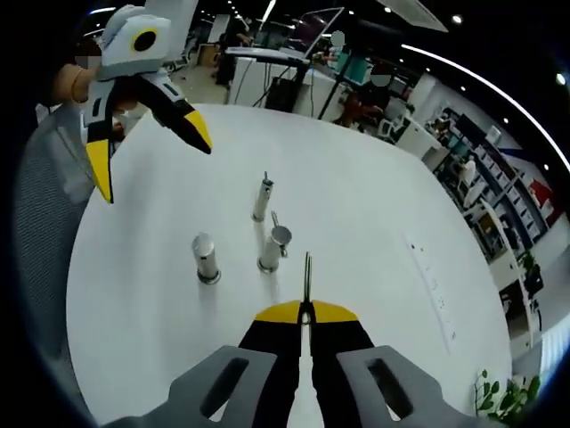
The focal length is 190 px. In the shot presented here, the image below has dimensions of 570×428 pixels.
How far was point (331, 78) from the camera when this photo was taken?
65.08 inches

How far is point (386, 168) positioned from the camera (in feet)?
1.695

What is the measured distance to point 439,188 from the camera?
676mm

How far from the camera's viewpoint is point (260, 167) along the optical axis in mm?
318

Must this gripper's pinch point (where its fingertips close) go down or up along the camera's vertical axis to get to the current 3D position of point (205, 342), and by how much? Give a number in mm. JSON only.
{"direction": "down", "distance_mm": 60}

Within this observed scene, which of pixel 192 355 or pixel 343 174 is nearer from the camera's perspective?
pixel 192 355

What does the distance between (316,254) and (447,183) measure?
441.1cm

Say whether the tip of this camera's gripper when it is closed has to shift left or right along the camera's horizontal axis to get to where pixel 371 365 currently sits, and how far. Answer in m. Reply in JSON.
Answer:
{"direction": "right", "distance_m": 0.021}

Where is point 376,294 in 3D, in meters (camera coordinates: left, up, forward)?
(-0.113, -0.110, 0.237)

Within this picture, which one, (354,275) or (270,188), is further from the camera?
(354,275)

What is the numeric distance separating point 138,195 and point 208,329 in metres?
0.206

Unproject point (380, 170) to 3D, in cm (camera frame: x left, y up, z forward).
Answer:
(-23.9, 13.3, 49.3)

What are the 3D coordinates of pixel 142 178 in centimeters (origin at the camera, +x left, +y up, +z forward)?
(23.9, 6.0, 21.6)

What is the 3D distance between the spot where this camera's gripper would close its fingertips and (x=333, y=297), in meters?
0.105

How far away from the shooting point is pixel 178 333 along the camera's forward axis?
13.1 cm

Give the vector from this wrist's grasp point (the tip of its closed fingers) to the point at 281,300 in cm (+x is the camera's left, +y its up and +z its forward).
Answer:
(2.1, -3.0, 6.8)

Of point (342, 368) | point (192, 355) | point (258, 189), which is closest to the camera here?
point (342, 368)

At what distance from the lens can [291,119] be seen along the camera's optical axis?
502 mm

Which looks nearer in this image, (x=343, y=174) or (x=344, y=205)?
(x=344, y=205)

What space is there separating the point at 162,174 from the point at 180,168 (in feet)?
0.106

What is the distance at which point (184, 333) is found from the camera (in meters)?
0.134

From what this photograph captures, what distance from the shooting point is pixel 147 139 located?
0.267 meters

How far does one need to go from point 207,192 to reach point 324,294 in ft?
0.690

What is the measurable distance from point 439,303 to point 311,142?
46.8 centimetres

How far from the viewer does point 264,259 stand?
0.647 ft

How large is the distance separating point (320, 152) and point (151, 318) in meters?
0.442

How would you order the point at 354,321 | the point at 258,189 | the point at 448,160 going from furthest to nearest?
the point at 448,160, the point at 258,189, the point at 354,321
